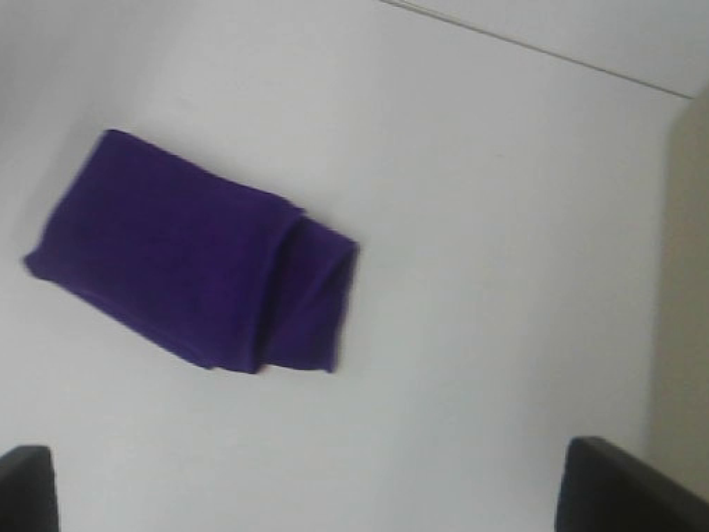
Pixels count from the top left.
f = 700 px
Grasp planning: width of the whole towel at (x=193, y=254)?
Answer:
12.2 centimeters.
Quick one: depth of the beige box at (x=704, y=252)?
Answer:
40.8 centimeters.
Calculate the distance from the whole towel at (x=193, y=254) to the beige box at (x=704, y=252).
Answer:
30.7 centimeters.
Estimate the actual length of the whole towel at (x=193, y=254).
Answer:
20.3 centimeters.
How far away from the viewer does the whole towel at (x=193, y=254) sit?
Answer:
45.5 centimeters.
